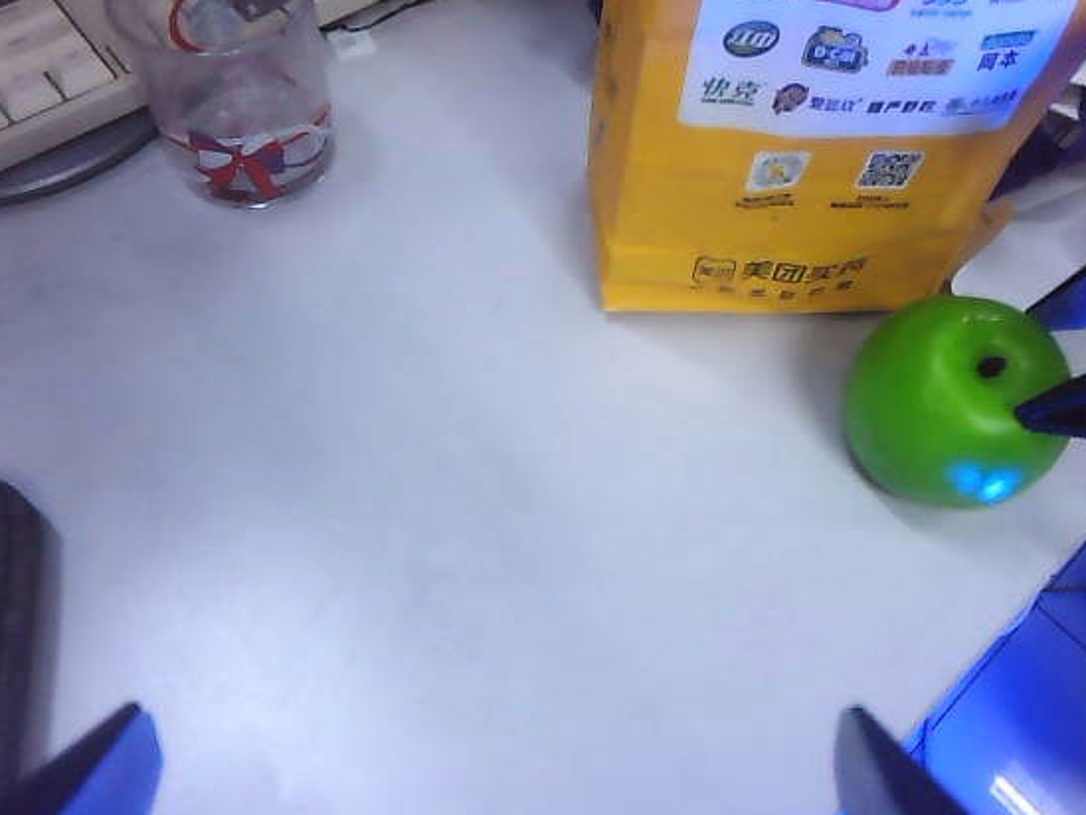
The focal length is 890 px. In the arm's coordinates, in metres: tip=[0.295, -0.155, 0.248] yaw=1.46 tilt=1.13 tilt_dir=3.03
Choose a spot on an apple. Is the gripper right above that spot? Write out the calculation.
Apple: pixel (946, 366)
Where the gripper would land: below the image
Gap right in the image ≈ 0.138 m
Gap up in the image ≈ 0.161 m
Image right, in the arm's axes = (cos(yaw), sin(yaw)) = (cos(1.46), sin(1.46)) = (0.111, 0.994)
Image up, in the arm's axes = (-sin(yaw), cos(yaw)) = (-0.994, 0.111)
Move = gap right × image right + gap up × image up = 0.138 × (0.111, 0.994) + 0.161 × (-0.994, 0.111) = (-0.145, 0.155) m
Target = tip + move = (0.295, -0.155) + (-0.145, 0.155) = (0.150, 0.000) m
Distance to move = √((-0.145)² + 0.155²) = 0.212 m
Lined up (within 0.02 m)? 0.212 ≥ 0.02, so no
